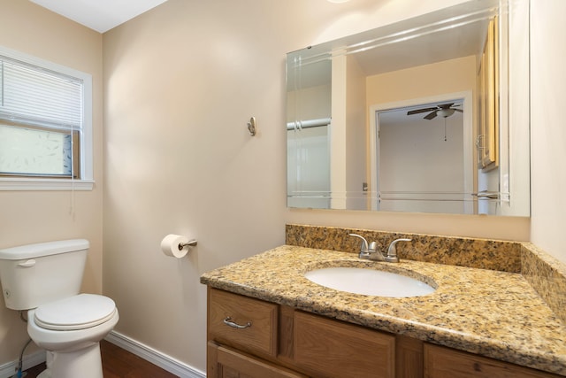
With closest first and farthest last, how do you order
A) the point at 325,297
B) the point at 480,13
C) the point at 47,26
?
the point at 325,297, the point at 480,13, the point at 47,26

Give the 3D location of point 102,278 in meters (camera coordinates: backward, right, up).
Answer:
(-2.27, -1.46, -0.72)

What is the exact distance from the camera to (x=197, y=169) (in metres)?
1.73

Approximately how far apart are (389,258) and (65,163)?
232cm

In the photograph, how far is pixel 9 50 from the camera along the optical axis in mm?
1780

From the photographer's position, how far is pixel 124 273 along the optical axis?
212cm

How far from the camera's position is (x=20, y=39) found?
1.84m

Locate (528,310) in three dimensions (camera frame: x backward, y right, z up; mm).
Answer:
(-653, 569, -281)

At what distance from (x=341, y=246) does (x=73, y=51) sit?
7.82 feet

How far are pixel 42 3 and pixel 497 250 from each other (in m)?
2.94

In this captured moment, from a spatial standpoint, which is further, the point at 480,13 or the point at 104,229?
the point at 104,229

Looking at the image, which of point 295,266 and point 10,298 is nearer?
point 295,266

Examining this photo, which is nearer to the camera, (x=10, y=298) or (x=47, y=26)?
(x=10, y=298)

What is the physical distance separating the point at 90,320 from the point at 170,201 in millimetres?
765

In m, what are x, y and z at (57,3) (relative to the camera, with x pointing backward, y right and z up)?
(-1.91, -1.53, 1.25)

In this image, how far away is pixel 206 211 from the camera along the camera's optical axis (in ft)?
5.56

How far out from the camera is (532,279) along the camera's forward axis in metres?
0.80

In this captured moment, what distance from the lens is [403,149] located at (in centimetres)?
117

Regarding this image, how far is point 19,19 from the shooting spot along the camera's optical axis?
183cm

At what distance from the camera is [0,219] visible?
68.7 inches

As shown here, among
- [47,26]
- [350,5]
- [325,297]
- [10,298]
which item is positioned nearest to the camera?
[325,297]

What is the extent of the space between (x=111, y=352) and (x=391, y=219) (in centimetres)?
218

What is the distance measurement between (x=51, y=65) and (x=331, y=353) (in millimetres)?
2504
